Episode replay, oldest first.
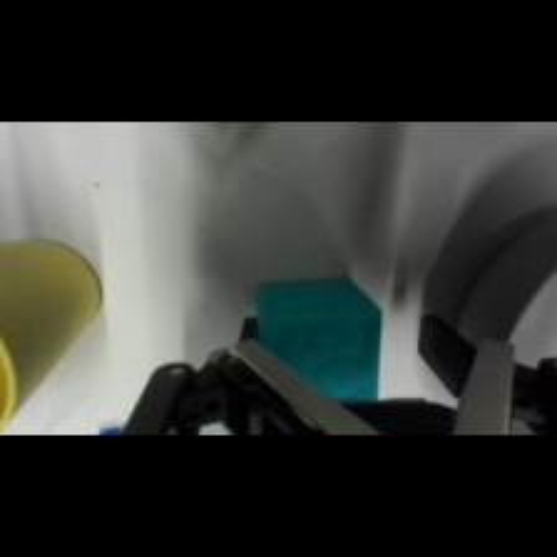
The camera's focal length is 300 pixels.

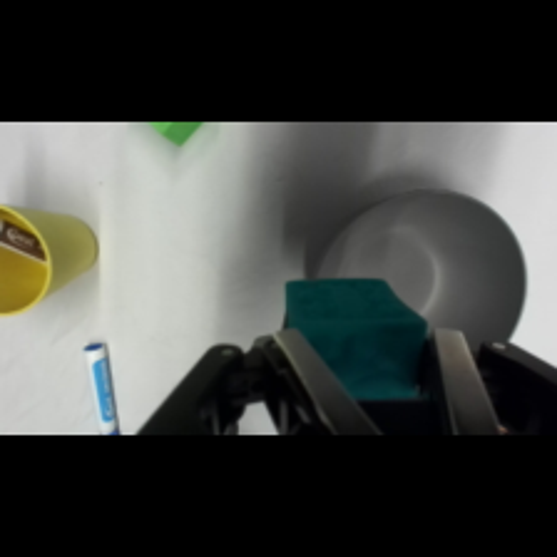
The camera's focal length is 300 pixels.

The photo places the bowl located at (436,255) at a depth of twenty-nine centimetres.
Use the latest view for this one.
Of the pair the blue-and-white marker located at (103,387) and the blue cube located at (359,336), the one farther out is the blue-and-white marker.
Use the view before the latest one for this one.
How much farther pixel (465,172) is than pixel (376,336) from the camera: three centimetres.
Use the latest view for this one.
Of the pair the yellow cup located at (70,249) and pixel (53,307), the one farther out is pixel (53,307).
